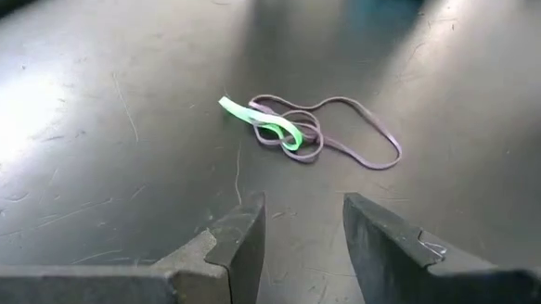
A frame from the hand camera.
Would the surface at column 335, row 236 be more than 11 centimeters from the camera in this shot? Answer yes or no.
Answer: yes
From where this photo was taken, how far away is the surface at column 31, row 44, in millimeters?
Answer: 286 millimeters
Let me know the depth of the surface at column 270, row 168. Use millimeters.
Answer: 234 millimeters
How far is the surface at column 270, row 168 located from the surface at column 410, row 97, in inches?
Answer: 6.1 inches
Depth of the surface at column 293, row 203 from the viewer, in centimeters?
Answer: 22.0 centimeters
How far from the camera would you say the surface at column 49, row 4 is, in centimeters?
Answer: 31.8 centimeters
